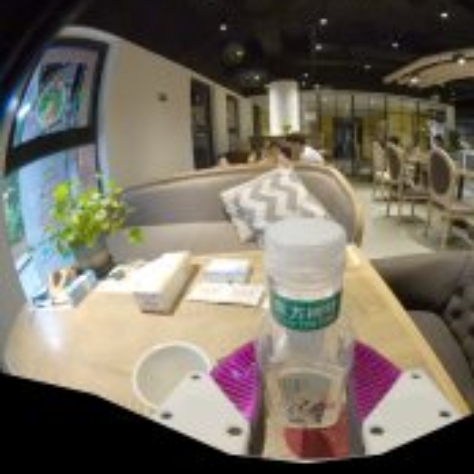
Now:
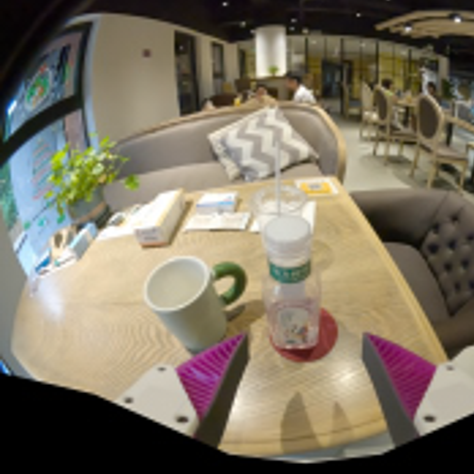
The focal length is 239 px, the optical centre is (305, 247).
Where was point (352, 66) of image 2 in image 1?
[362, 124]
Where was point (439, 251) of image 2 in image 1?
[463, 316]
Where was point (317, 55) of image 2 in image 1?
[328, 113]
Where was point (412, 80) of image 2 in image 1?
[420, 134]
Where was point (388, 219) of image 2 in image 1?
[409, 286]
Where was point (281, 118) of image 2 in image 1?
[296, 179]
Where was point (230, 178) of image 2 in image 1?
[242, 240]
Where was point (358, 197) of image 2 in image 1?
[378, 265]
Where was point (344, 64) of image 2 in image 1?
[354, 121]
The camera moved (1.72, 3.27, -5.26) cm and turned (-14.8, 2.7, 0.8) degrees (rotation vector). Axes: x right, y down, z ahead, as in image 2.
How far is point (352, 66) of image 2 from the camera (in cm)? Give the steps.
In image 1: (362, 124)
Lens distortion: too large to triangulate
Estimated depth ≈ 457.8 cm
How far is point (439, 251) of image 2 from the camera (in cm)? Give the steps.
In image 1: (463, 316)
Lens distortion: too large to triangulate
Estimated depth ≈ 71.2 cm
